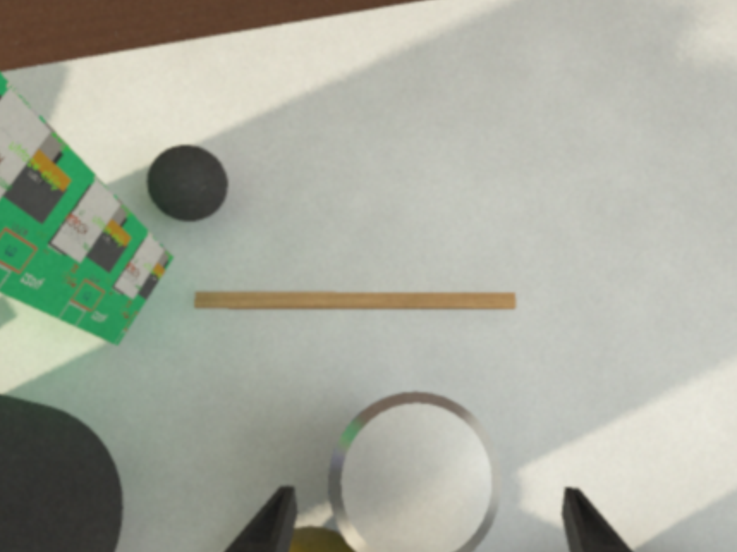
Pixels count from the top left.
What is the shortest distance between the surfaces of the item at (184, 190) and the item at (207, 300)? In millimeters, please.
36
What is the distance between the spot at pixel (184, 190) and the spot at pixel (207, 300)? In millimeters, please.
58
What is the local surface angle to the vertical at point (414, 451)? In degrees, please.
90
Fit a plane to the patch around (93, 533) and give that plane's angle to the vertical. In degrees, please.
2
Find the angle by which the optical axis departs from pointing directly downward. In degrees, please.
16
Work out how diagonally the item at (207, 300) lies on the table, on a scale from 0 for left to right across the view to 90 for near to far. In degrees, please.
0
